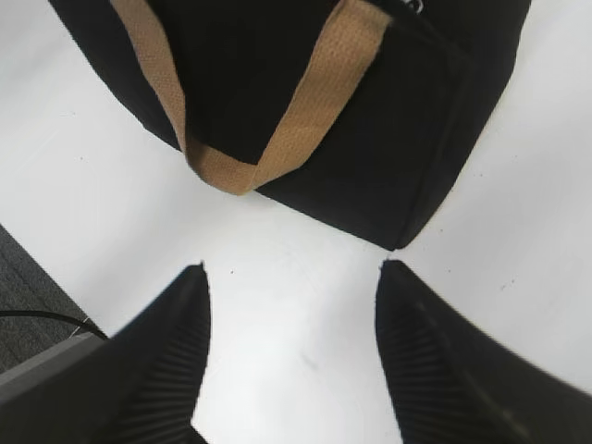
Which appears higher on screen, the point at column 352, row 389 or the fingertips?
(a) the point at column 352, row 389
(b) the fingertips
b

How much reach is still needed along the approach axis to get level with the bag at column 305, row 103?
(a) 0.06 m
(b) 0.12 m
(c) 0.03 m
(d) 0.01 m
b

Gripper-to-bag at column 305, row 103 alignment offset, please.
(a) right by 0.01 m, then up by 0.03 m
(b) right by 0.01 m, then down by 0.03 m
a

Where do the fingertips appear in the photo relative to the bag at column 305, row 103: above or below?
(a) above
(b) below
b

